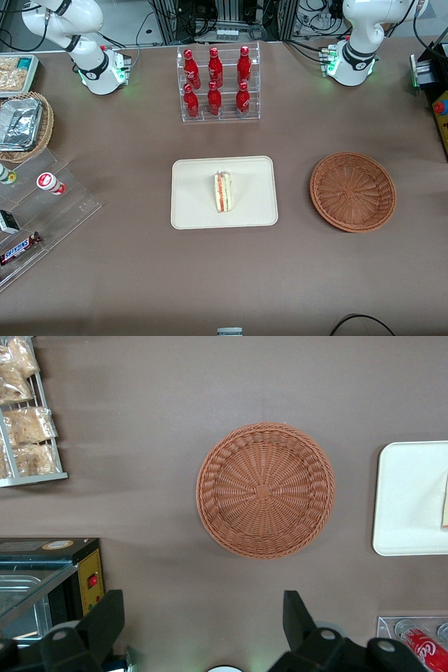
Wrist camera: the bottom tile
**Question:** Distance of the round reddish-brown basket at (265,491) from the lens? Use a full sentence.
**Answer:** The round reddish-brown basket at (265,491) sits 61.1 cm from the camera.

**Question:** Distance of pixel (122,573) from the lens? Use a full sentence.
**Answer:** Pixel (122,573) sits 67.6 cm from the camera.

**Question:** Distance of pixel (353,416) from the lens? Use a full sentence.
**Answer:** Pixel (353,416) sits 59.0 cm from the camera.

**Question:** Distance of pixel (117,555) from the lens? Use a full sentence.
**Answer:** Pixel (117,555) sits 66.7 cm from the camera.

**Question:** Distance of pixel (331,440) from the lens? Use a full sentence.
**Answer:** Pixel (331,440) sits 60.1 cm from the camera.

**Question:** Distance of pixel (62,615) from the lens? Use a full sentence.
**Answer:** Pixel (62,615) sits 55.6 cm from the camera.

